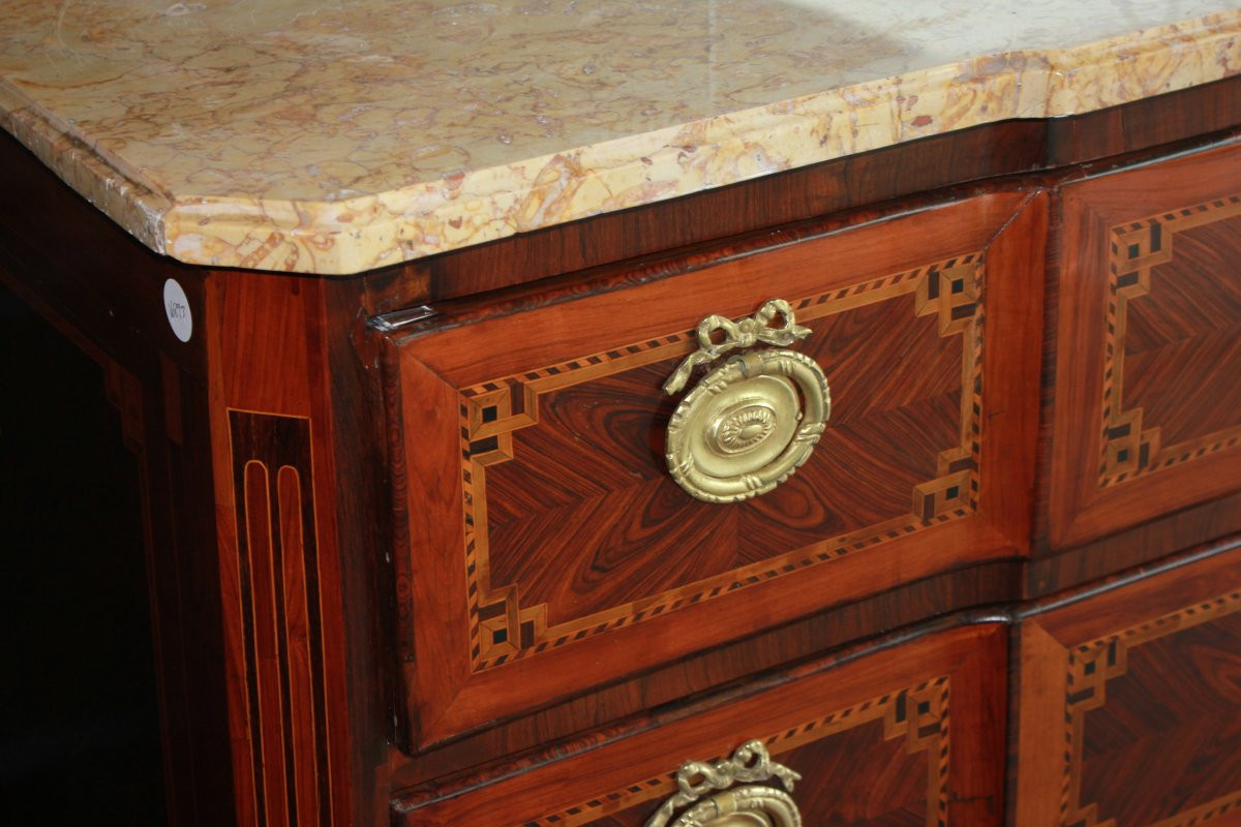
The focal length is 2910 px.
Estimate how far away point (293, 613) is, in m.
1.148
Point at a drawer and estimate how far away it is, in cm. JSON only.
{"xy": [607, 501], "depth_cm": 117.3}
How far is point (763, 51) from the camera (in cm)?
120.2
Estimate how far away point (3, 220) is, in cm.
127.8
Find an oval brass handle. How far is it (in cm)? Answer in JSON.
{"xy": [746, 410], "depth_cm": 117.6}
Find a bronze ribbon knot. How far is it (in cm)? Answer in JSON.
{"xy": [737, 339], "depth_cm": 116.2}
